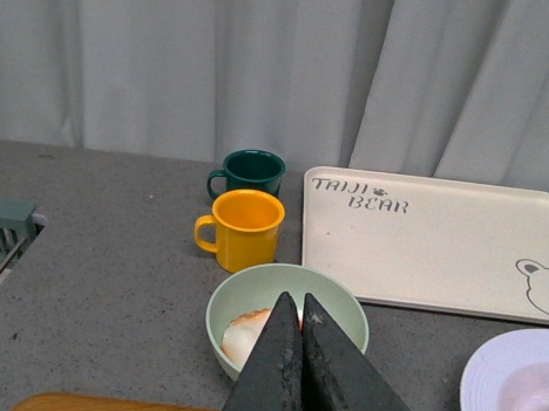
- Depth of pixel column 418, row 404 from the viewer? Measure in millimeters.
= 402
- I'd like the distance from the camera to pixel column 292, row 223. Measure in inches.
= 24.1
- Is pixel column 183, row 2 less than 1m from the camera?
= Yep
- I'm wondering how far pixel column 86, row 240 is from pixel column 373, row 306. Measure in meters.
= 0.336
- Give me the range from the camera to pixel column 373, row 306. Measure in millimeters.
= 497
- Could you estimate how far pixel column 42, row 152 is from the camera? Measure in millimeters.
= 711
